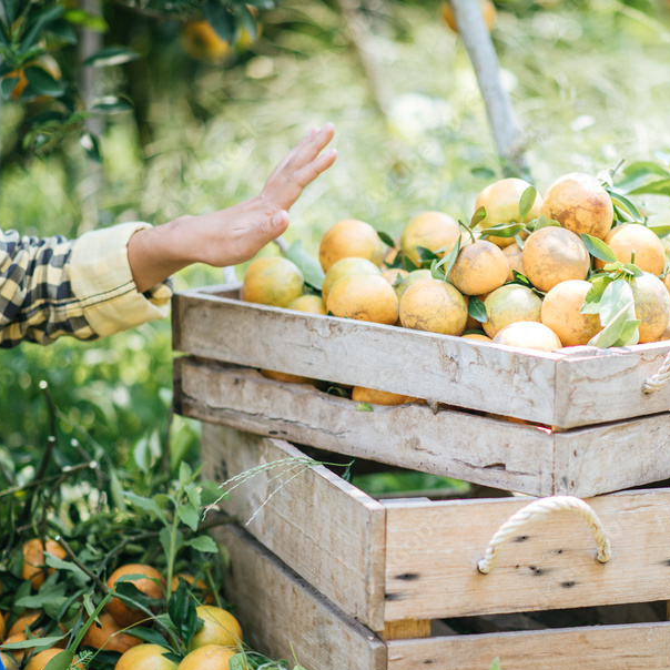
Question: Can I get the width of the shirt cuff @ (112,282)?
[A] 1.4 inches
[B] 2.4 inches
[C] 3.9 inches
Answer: [C] 3.9 inches

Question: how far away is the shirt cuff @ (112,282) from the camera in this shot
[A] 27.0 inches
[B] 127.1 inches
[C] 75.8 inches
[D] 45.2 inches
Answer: [D] 45.2 inches

